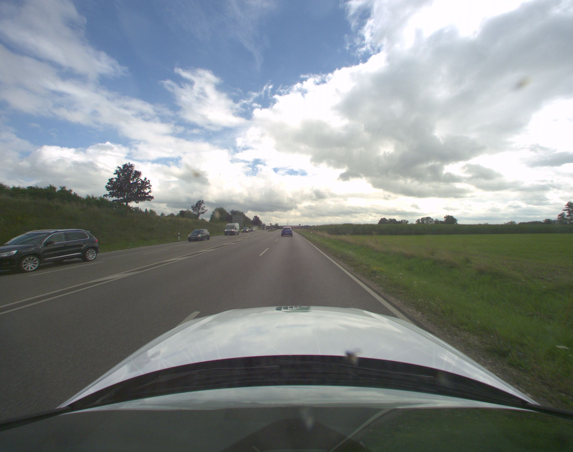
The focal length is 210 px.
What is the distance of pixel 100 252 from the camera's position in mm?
11750

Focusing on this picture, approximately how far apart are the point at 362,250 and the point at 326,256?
4.93m

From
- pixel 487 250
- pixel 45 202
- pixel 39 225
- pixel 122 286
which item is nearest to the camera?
pixel 122 286

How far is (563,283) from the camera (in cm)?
464

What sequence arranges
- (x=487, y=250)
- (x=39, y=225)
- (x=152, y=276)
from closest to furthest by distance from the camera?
(x=152, y=276) → (x=487, y=250) → (x=39, y=225)

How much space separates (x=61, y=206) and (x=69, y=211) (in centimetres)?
78

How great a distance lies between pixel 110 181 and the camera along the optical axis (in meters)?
26.8

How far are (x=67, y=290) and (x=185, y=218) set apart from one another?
44617 mm

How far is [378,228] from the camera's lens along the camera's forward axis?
44175mm

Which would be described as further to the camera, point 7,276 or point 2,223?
point 2,223

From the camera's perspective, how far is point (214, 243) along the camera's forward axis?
21.1m

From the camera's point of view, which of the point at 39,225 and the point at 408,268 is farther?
the point at 39,225

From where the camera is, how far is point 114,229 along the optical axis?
75.3 ft

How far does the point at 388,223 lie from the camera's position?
50397 millimetres

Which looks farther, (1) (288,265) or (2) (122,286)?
(1) (288,265)

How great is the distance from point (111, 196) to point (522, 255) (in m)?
39.4

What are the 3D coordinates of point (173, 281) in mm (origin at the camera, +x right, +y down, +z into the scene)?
(-3399, 1634, 6231)

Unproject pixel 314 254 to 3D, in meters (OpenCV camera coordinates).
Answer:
(1.35, 1.64, 11.97)

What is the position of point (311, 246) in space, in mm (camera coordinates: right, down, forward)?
(1697, 1715, 17092)

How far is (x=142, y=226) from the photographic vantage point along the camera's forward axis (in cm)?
2799

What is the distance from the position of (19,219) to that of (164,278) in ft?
61.4

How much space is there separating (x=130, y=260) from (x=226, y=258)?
5203mm

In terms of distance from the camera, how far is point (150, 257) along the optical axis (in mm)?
11768
